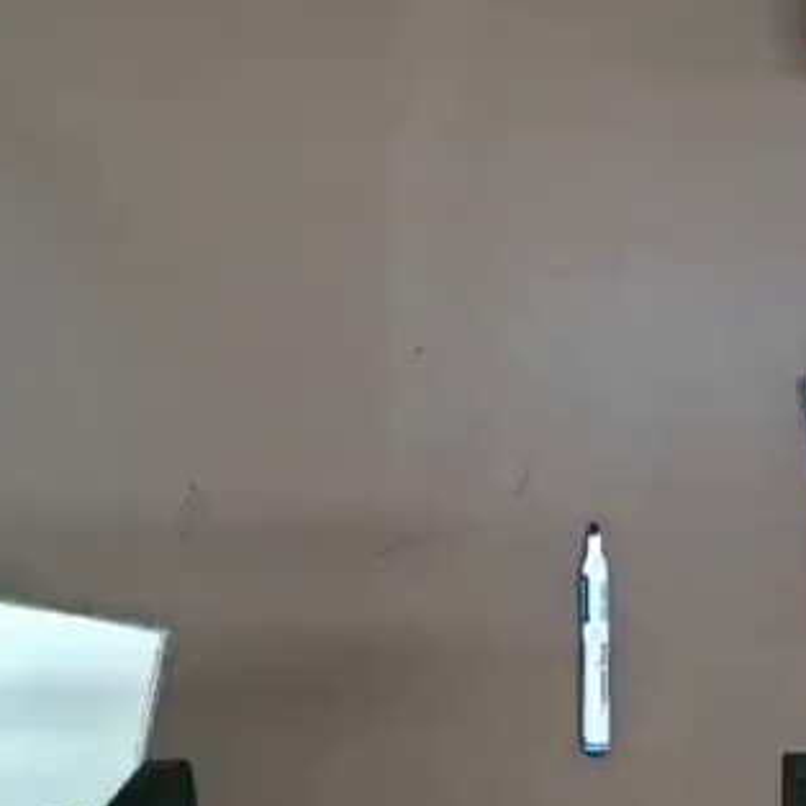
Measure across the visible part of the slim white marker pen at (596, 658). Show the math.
Physical span: about 13.5 cm
Edge pixels: (596, 524), (596, 755)
Apparent span = 755 - 524 = 231 px
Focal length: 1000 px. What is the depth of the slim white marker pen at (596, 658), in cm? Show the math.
Depth = focal length * physical span / apparent span = 1000 * 13.5 / 231 = 58.4 cm
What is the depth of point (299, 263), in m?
0.588
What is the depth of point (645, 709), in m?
0.592
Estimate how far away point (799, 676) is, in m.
0.597
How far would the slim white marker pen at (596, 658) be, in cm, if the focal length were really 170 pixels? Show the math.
Depth = focal length * physical span / apparent span = 170 * 13.5 / 231 = 9.9 cm
